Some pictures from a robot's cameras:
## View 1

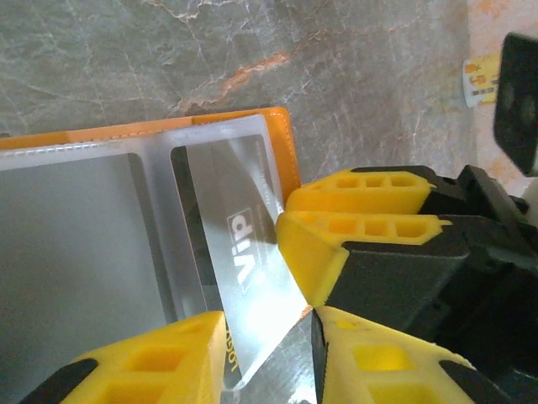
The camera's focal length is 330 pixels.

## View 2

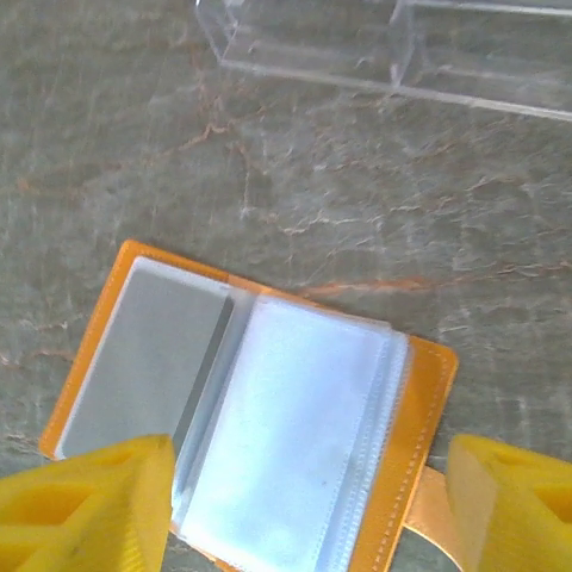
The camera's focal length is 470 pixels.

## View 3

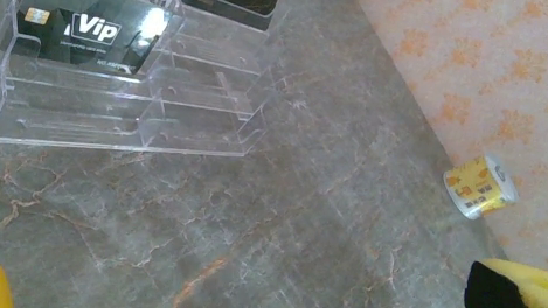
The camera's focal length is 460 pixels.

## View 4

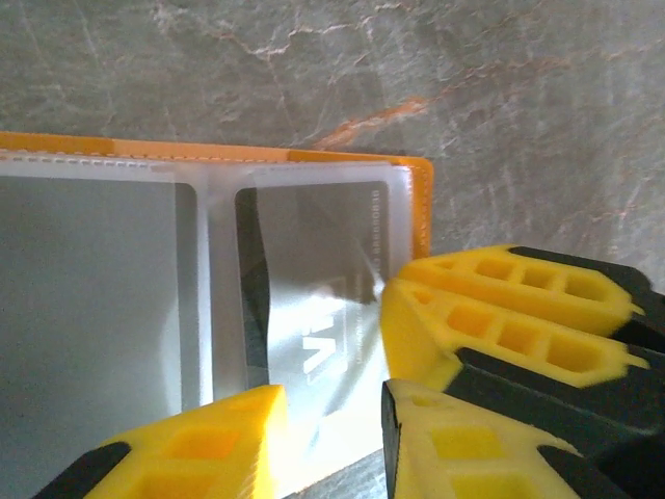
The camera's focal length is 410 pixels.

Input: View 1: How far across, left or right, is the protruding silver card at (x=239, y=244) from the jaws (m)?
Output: 0.01 metres left
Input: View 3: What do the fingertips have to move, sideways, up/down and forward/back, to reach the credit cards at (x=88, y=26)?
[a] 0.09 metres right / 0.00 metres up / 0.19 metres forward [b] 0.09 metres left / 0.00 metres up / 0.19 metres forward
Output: b
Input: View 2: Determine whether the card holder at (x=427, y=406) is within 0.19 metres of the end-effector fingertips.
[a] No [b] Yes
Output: b
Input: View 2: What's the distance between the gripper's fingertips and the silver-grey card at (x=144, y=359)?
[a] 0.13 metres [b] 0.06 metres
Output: a
